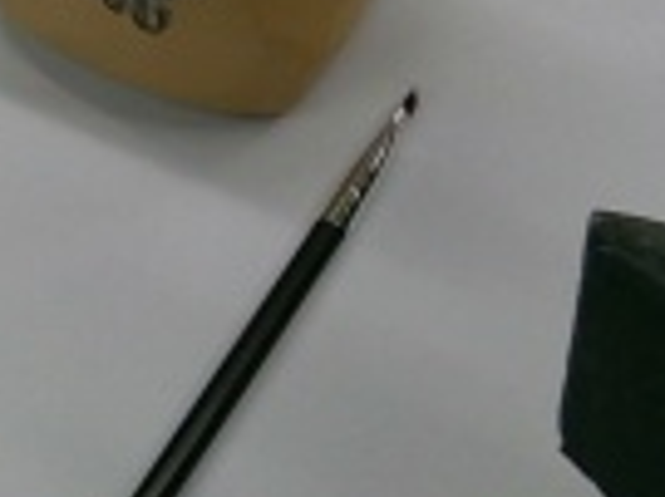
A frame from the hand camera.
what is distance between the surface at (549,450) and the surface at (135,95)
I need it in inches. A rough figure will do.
4
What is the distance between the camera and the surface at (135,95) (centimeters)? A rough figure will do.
20
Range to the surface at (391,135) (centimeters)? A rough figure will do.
21
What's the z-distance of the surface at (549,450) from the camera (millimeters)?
180
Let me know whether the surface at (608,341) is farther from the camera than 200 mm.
No
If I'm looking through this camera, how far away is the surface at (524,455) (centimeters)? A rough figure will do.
18
